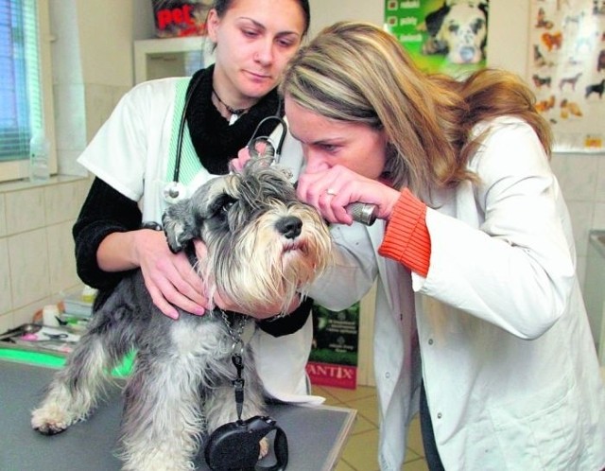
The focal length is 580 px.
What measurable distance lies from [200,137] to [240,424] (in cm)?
64

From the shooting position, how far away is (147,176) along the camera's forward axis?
1.35 m

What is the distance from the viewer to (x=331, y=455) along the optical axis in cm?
121

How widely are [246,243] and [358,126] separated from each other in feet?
1.06

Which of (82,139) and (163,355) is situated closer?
(163,355)

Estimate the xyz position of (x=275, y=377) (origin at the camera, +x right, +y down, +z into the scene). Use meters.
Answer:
(-0.07, 0.34, 1.40)

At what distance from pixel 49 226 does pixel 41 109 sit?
58 cm

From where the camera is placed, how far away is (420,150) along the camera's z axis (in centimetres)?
112

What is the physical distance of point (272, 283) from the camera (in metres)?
1.07

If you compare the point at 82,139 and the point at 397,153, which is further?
the point at 82,139

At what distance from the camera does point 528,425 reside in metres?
1.20

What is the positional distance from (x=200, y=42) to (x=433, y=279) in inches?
99.9

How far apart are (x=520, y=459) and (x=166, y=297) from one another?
2.65 feet

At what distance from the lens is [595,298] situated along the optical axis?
2.95 m

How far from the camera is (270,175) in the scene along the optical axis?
1.15m

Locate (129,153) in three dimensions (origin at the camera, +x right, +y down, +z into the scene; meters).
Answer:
(-0.41, -0.19, 1.36)

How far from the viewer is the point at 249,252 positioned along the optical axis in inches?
40.9

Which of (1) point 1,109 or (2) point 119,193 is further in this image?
(1) point 1,109

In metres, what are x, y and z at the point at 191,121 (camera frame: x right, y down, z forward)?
(-0.26, -0.27, 1.34)

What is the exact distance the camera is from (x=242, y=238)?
1.05 m

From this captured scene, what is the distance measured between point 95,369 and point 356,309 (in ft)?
7.69

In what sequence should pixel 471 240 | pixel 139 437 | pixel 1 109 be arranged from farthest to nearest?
pixel 1 109 > pixel 139 437 > pixel 471 240

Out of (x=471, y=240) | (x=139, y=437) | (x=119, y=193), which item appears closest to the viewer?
(x=471, y=240)
